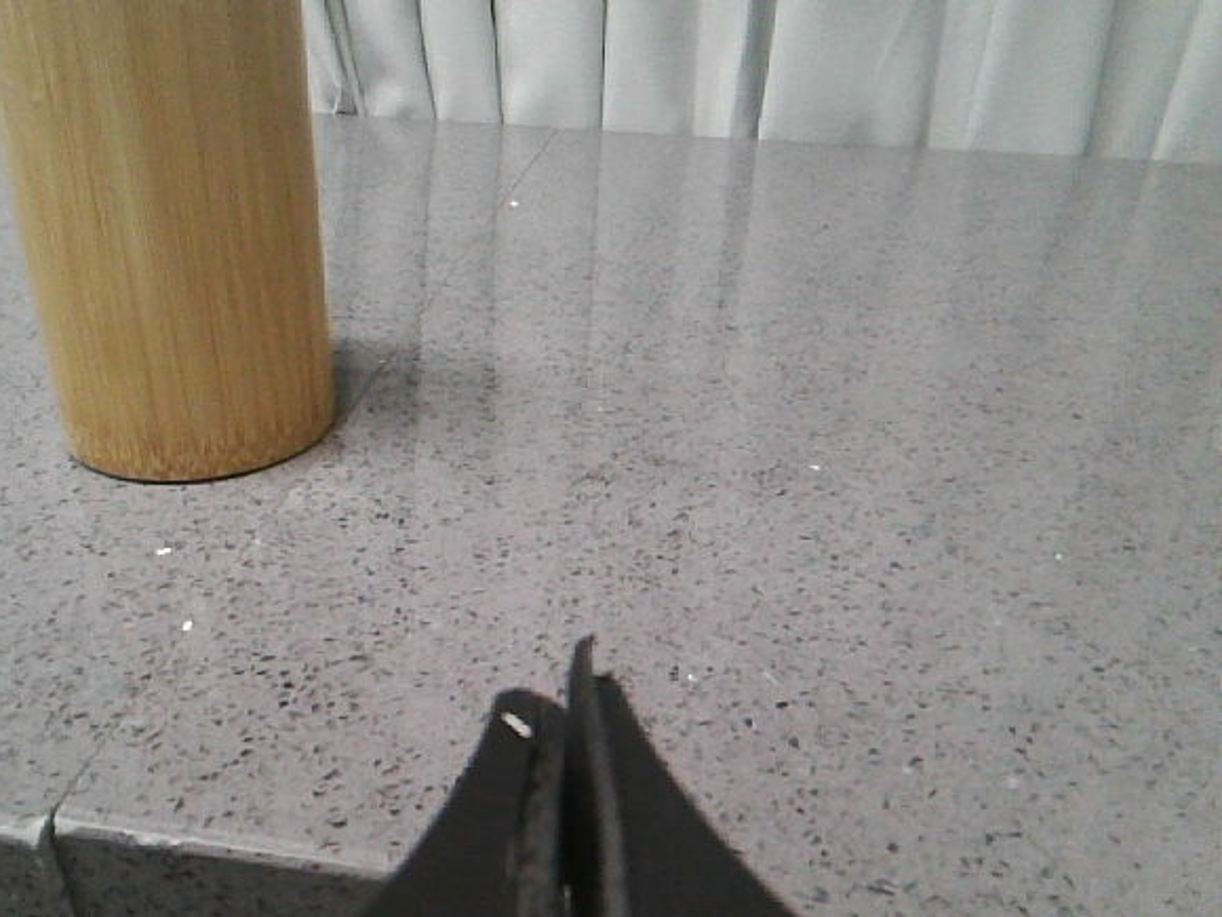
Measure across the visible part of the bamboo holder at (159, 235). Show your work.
Physical span ≈ 7.6 cm
Edges: (23, 246), (318, 218)
Span in pixels = sqrt((318 - 23)^2 + (246 - 218)^2) = 296 px
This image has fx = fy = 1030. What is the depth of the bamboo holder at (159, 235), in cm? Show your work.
Depth = focal length * physical span / span in pixels = 1030 * 7.6 / 296 = 26.4 cm
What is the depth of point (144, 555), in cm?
26.4
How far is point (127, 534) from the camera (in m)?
0.272
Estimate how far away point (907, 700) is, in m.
0.223
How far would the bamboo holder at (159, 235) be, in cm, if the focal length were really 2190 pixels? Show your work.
Depth = focal length * physical span / span in pixels = 2190 * 7.6 / 296 = 56.2 cm
